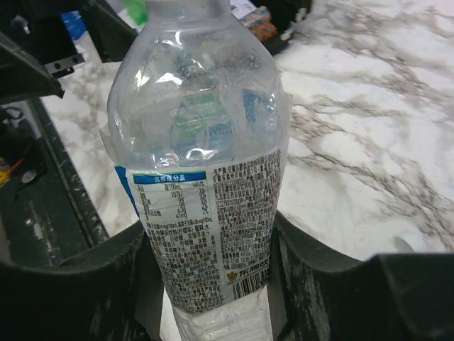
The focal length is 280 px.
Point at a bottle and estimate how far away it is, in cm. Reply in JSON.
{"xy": [194, 134], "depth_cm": 7.8}
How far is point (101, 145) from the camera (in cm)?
52.4
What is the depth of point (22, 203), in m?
0.509
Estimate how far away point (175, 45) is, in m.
0.084
